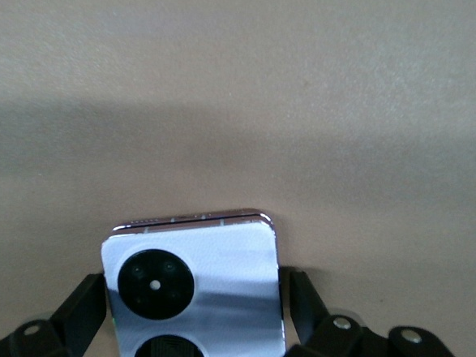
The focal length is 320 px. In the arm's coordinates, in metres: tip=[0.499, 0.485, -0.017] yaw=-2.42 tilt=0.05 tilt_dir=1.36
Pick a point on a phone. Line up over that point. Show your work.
Phone: pixel (194, 281)
Where the gripper would land: (197, 277)
Error right in the picture: about 0.002 m
Error up in the picture: about 0.018 m
Picture right, in the arm's axes = (cos(yaw), sin(yaw)) = (cos(-2.42), sin(-2.42)) = (-0.751, -0.661)
Picture up, in the arm's axes = (-sin(yaw), cos(yaw)) = (0.661, -0.751)
Move = error right * picture right + error up * picture up = 0.002 * (-0.751, -0.661) + 0.018 * (0.661, -0.751) = (0.010, -0.015) m
New position = tip + move = (0.499, 0.485) + (0.010, -0.015) = (0.509, 0.470) m
Length of the move = sqrt(0.010^2 + (-0.015)^2) = 0.018 m
Already lined up (within 0.02 m)? 0.018 < 0.02, so yes
